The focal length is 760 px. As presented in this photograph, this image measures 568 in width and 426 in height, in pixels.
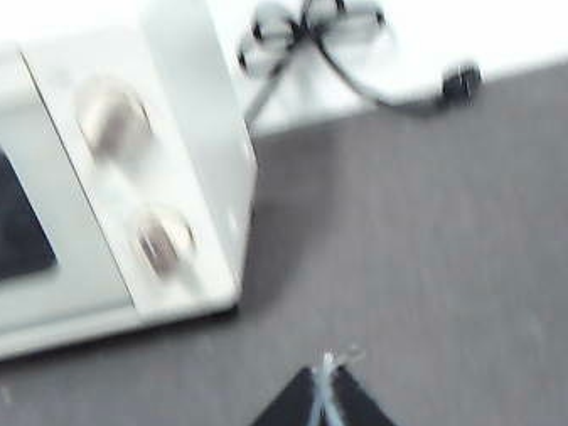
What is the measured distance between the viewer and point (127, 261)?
459 millimetres

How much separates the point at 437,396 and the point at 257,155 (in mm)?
406

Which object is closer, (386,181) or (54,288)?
(54,288)

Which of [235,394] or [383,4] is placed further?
[383,4]

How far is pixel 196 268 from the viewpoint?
46.2 centimetres

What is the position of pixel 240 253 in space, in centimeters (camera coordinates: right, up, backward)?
(-2.9, -2.7, -50.5)

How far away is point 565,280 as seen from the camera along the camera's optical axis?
0.449 m

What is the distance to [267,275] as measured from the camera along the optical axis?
541mm

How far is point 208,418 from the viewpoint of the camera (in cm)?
42.0

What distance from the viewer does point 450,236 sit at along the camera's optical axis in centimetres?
52.6

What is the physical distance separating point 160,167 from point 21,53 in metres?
0.091

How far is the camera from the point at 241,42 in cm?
78.1

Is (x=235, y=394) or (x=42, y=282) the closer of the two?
(x=235, y=394)

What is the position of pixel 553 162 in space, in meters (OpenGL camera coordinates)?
(0.211, 0.040, -0.585)

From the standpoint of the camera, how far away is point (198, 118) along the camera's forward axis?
473mm

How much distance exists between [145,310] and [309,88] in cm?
39.4

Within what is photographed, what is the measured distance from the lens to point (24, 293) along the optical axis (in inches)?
18.66

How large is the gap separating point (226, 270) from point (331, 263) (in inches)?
3.82

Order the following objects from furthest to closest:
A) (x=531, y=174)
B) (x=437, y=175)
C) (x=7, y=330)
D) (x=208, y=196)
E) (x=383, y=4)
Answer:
(x=383, y=4) → (x=437, y=175) → (x=531, y=174) → (x=7, y=330) → (x=208, y=196)

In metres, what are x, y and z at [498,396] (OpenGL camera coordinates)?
(0.109, -0.094, -0.379)

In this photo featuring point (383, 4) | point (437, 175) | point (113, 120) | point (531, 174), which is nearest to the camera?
point (113, 120)

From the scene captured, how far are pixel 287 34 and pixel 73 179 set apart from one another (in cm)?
37.3

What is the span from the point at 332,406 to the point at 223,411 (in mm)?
327
